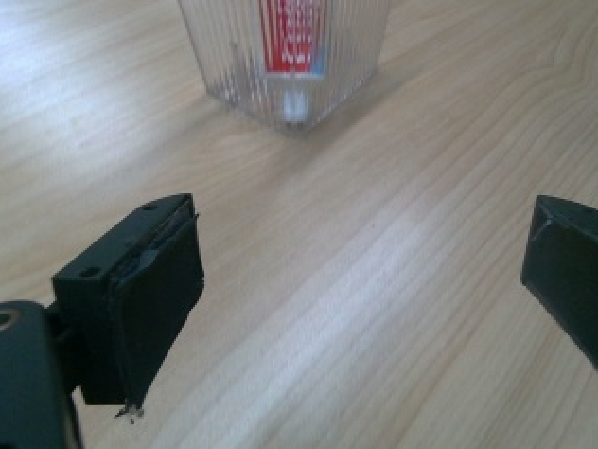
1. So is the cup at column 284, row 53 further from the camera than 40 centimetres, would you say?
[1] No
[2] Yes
1
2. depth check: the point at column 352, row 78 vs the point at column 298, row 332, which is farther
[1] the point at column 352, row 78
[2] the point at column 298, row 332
1
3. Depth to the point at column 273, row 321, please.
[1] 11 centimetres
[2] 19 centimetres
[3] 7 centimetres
2
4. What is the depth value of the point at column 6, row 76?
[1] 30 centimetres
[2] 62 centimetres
1
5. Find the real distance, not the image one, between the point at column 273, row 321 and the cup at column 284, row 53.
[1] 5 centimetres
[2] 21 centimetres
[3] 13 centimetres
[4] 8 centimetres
3
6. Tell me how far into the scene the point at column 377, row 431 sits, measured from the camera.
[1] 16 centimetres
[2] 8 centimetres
1
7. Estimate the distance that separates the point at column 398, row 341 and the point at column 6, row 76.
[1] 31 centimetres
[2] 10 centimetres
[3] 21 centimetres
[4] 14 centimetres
1
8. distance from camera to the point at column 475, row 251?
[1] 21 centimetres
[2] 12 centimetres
1
